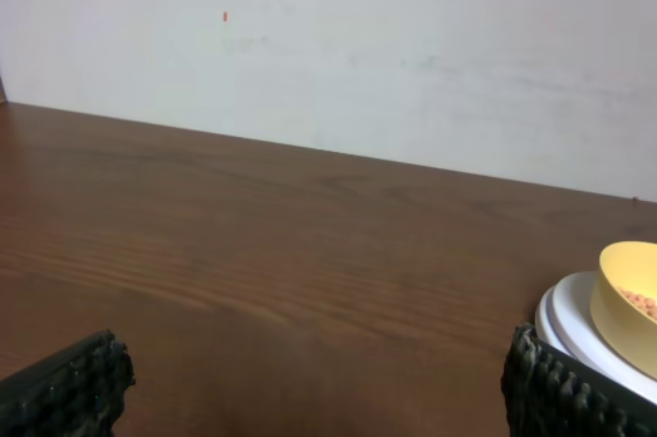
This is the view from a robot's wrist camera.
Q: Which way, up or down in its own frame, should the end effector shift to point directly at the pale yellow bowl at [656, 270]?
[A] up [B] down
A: B
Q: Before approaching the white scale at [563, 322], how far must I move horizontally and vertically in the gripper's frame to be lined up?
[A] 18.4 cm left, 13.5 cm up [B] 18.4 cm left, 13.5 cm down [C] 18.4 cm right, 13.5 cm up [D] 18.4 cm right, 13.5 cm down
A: D
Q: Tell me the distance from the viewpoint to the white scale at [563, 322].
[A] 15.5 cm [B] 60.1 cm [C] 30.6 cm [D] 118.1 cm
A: C
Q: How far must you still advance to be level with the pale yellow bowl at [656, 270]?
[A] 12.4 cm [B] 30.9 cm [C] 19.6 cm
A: C
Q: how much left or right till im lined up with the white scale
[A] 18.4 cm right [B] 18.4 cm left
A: A
